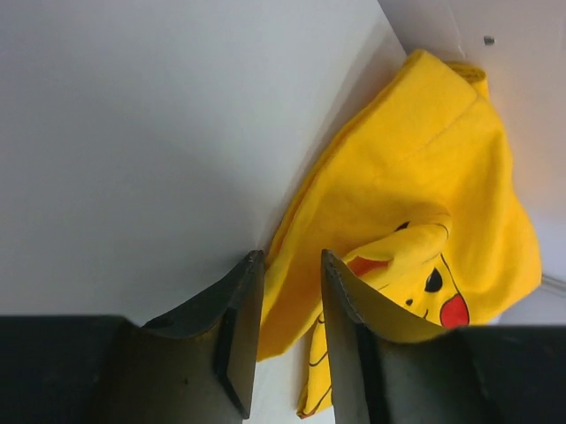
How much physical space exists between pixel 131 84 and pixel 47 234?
0.04 metres

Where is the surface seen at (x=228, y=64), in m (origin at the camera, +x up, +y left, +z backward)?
(0.046, 0.018, -0.105)

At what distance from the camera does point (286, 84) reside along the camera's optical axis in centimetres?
12.4

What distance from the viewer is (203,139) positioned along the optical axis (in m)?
0.11

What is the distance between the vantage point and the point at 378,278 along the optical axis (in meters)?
0.18

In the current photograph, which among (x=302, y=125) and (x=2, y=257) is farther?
(x=302, y=125)

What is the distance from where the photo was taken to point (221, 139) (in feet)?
0.37

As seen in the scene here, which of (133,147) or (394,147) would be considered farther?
(394,147)

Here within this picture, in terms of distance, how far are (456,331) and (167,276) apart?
99mm

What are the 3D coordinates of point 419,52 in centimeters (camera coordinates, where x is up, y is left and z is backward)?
(7.7, -6.3, -16.4)

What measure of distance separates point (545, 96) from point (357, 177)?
0.396ft

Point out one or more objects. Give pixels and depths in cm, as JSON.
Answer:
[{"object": "cloth", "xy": [416, 177], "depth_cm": 19.1}]

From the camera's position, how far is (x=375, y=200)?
0.586 ft

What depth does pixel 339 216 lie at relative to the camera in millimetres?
167

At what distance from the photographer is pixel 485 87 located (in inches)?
7.70

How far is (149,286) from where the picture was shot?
0.361ft

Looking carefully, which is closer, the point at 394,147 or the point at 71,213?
the point at 71,213

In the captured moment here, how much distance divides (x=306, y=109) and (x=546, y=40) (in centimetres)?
11.5
